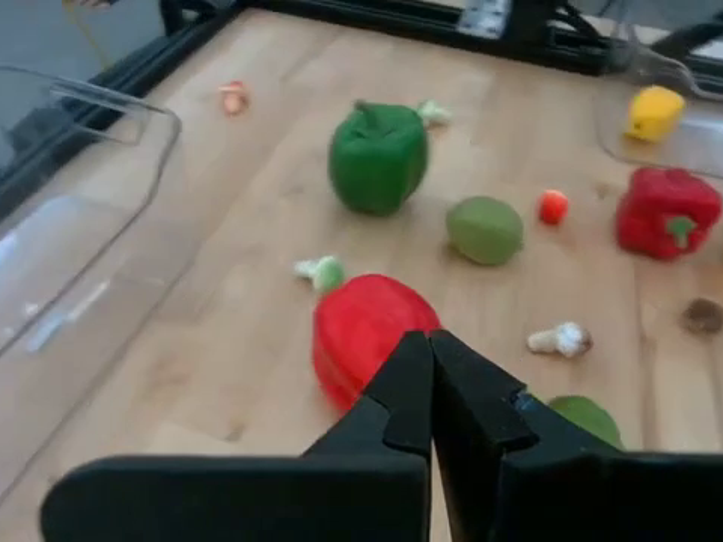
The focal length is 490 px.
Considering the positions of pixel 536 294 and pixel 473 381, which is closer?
pixel 473 381

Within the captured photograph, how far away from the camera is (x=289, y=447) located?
28.6 centimetres

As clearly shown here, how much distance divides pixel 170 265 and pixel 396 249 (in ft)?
0.567

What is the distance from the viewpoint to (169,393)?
30.5 cm

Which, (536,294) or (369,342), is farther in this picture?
(536,294)

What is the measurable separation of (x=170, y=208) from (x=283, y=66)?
0.248 metres

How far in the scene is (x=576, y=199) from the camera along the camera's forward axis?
43.8 cm

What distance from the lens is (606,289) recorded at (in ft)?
1.219

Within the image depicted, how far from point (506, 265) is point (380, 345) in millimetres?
172

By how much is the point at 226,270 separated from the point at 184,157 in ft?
0.476

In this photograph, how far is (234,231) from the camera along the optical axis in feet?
1.299

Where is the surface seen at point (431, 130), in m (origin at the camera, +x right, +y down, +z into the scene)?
(0.072, -0.144, 0.498)

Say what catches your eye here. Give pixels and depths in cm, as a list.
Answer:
- glossy red toy pepper (368, 334): 25.8 cm

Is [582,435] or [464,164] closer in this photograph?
[582,435]

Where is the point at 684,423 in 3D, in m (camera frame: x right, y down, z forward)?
(0.208, 0.098, 0.303)

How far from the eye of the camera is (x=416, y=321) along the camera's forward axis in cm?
26.6

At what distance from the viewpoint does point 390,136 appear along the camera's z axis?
1.194 ft

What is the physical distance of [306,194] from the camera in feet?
1.403
